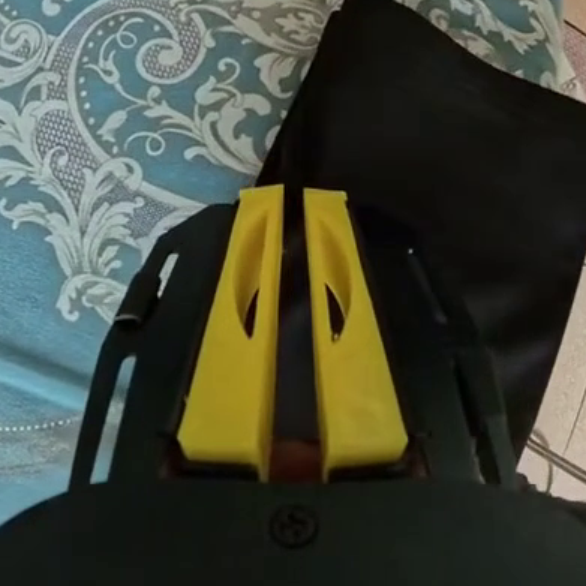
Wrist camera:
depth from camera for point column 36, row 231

Roughly 7.4 in from the viewpoint.

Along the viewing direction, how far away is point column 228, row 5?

Maybe 7.5 in.

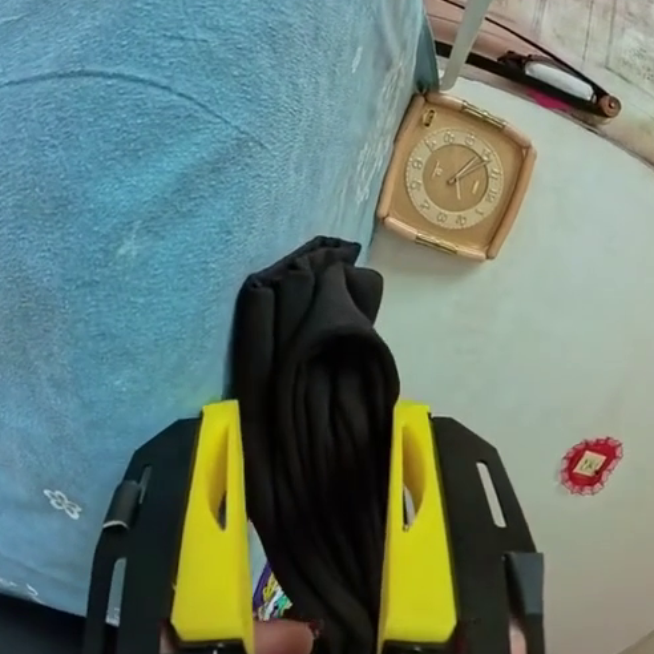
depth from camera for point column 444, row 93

Roughly 27.9 in from the viewpoint.

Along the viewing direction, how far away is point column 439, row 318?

Maybe 37.7 in.

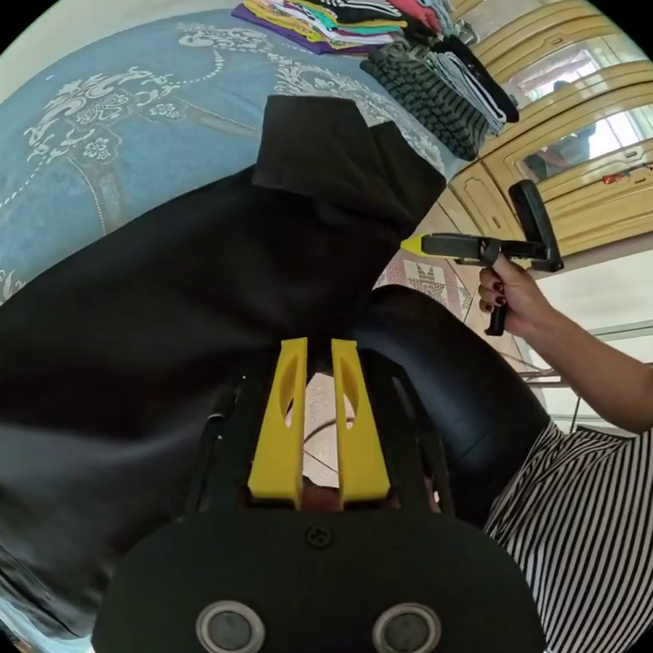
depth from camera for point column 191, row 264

Roughly 7.4 in from the viewpoint.

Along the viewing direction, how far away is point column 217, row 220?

Maybe 8.0 in.

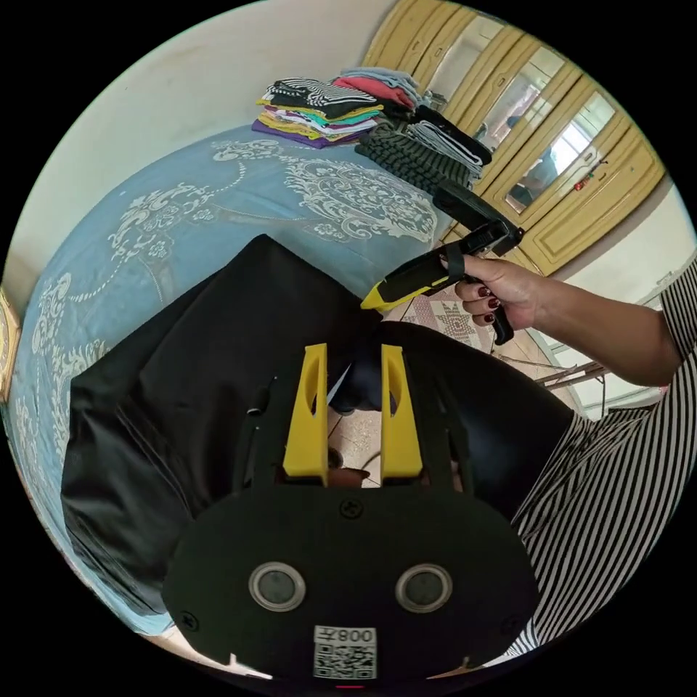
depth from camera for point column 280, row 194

Roughly 13.3 in from the viewpoint.

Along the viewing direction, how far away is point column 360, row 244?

Maybe 13.2 in.

